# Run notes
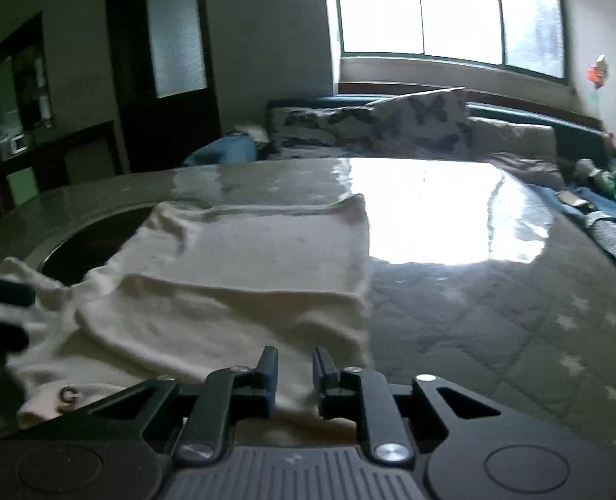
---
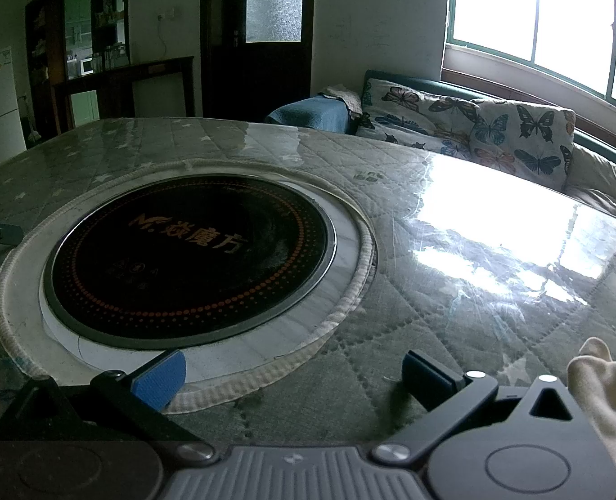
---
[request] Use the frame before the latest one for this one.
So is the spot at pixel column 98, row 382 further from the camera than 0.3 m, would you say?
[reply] No.
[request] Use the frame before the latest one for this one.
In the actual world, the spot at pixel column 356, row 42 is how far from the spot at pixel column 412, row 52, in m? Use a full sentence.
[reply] The distance of the spot at pixel column 356, row 42 from the spot at pixel column 412, row 52 is about 0.45 m.
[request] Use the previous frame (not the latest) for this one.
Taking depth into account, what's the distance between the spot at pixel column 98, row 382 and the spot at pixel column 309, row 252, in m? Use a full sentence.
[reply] The spot at pixel column 98, row 382 and the spot at pixel column 309, row 252 are 0.21 m apart.
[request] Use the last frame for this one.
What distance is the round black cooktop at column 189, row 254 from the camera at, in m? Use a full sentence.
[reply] The round black cooktop at column 189, row 254 appears at a camera distance of 0.22 m.
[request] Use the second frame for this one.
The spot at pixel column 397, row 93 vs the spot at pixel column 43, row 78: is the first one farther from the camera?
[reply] No.
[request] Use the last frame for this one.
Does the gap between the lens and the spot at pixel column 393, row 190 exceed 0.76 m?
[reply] No.
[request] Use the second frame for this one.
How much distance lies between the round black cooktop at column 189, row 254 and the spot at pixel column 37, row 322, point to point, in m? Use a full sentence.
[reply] The round black cooktop at column 189, row 254 and the spot at pixel column 37, row 322 sit about 0.12 m from each other.
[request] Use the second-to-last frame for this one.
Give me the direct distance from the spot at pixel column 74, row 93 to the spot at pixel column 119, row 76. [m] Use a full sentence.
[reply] The actual distance between the spot at pixel column 74, row 93 and the spot at pixel column 119, row 76 is close to 0.48 m.
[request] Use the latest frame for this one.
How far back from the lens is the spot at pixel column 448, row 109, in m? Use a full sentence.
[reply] The spot at pixel column 448, row 109 is at a depth of 1.41 m.
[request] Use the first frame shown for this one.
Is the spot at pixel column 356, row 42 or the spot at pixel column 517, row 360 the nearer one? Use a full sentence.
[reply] In the depth comparison of the spot at pixel column 356, row 42 and the spot at pixel column 517, row 360, the closer one is the spot at pixel column 517, row 360.
